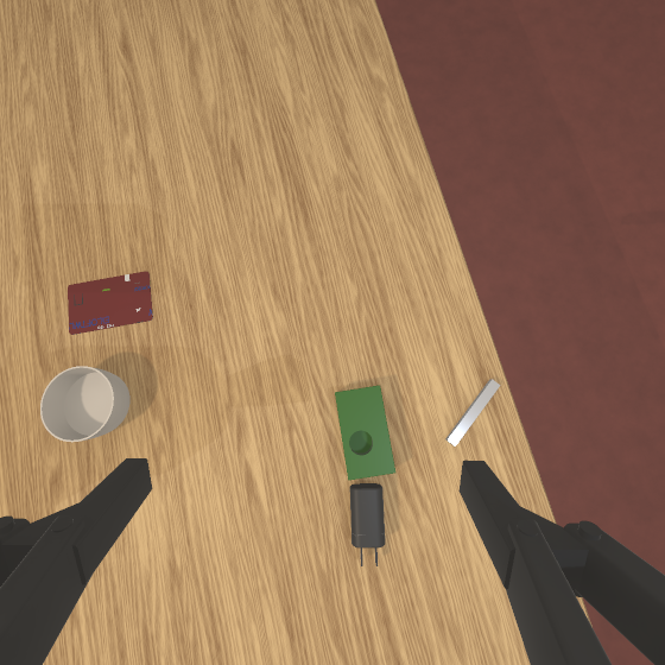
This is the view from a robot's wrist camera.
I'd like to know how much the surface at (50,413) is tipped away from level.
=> 87 deg.
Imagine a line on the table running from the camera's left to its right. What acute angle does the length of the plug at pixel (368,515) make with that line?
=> 89 deg.
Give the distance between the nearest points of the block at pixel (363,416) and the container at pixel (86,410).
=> 19.7 centimeters.
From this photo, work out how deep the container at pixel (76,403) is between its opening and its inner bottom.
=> 2.4 centimeters.
